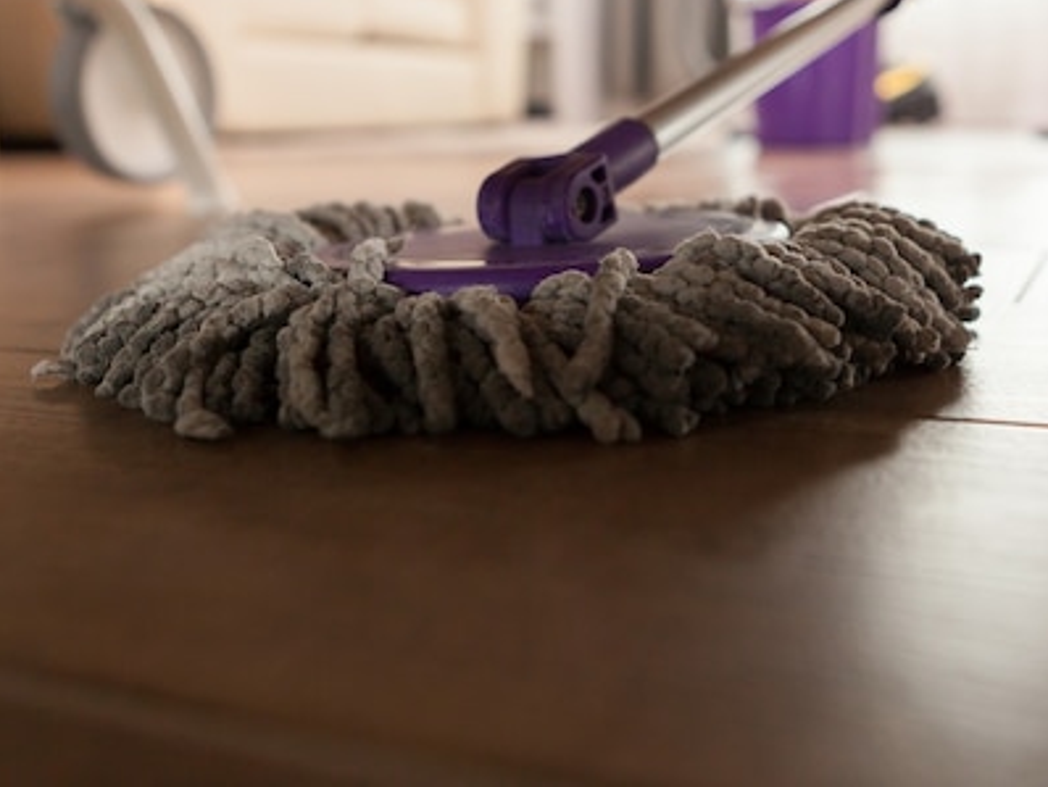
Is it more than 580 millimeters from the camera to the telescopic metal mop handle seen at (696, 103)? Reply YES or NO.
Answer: YES
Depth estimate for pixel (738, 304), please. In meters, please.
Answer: 0.898 meters
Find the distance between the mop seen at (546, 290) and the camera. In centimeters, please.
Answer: 91.7 centimeters
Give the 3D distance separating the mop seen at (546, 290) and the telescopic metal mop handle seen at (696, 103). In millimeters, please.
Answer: 316 millimeters
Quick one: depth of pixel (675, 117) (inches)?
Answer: 46.8 inches
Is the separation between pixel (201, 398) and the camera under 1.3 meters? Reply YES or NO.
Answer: YES
